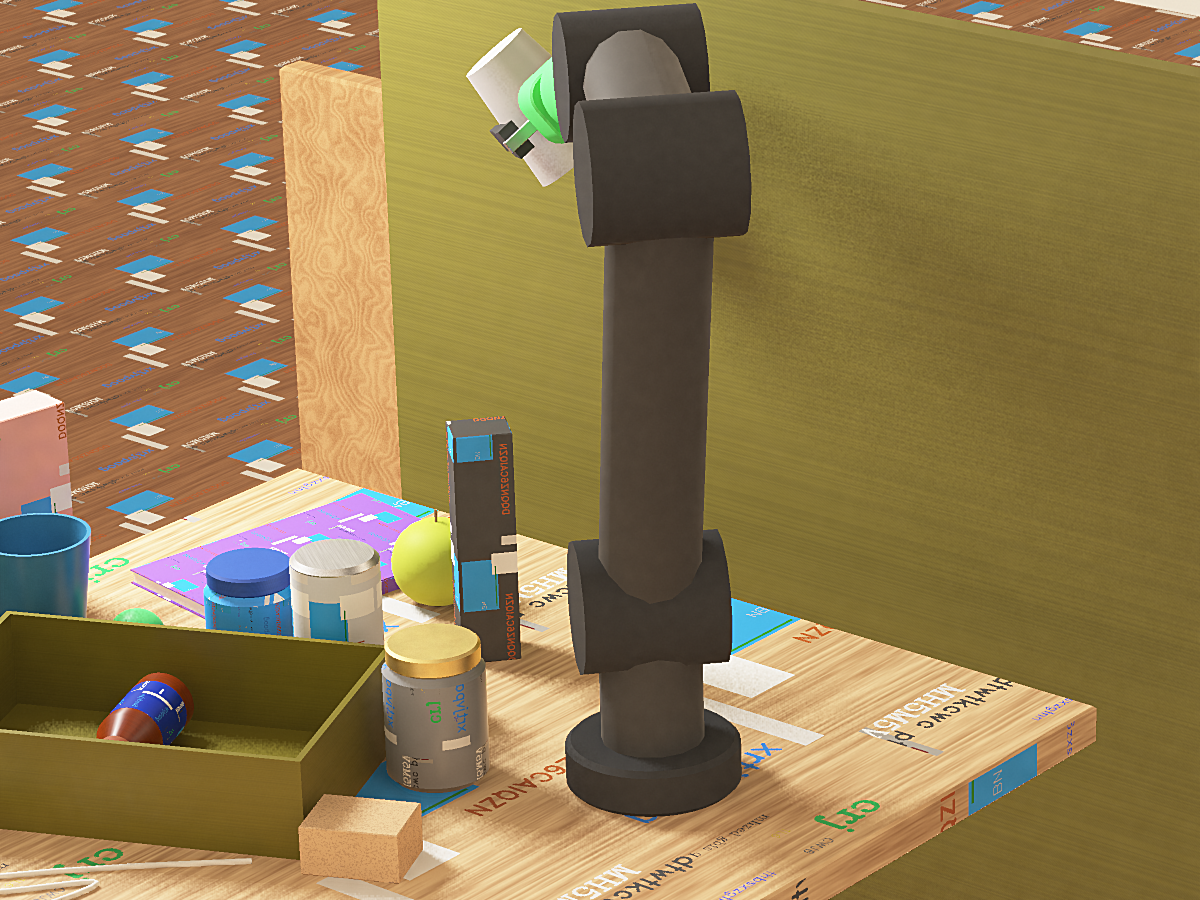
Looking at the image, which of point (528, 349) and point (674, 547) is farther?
point (528, 349)

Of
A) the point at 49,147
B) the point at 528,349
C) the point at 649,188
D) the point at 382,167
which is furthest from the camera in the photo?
the point at 49,147

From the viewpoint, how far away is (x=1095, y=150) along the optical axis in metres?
3.521

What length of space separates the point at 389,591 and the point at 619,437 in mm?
554

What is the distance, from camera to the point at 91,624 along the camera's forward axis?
351.5 centimetres

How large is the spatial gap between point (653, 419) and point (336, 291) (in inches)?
79.32

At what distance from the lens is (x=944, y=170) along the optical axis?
362.0 cm

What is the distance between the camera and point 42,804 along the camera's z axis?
334.9 centimetres

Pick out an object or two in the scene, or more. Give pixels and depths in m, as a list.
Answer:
- box (361,838): 3.262 m
- jar (435,708): 3.369 m

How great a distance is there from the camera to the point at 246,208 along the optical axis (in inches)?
296.29

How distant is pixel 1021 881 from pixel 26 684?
31.81 inches

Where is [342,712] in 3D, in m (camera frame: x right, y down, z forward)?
(-0.180, 0.183, 3.357)

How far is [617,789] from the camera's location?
131.77 inches

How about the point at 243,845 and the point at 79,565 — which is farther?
the point at 79,565

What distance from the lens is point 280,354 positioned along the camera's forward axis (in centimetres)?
690.4

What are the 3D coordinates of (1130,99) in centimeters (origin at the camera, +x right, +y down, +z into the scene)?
(38.4, -25.4, 348.7)

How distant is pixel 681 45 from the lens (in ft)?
11.401

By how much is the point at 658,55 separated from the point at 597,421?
2.029 ft
